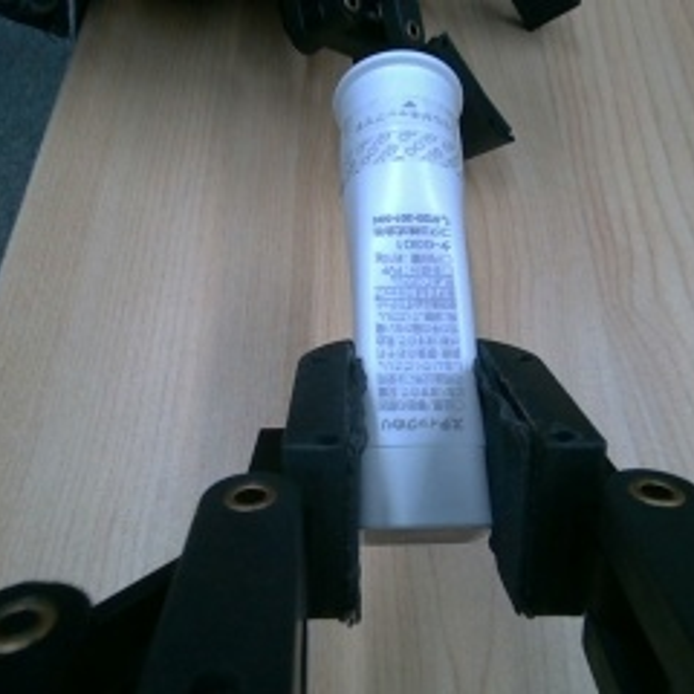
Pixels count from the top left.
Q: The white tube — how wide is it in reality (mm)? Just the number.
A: 17
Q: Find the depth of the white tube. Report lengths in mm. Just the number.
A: 90
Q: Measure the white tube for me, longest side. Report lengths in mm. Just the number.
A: 72
